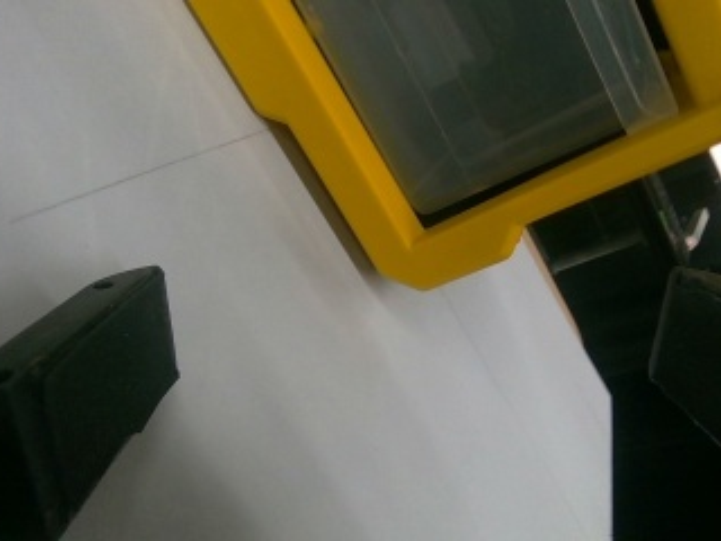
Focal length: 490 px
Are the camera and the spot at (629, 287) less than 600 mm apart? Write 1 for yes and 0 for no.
0
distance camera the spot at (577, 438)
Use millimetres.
293 mm.
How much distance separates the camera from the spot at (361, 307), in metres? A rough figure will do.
0.17 m.
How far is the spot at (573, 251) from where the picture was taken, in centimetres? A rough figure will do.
154 cm.
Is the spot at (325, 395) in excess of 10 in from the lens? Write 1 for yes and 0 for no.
0
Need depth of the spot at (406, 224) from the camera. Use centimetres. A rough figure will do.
16 cm.
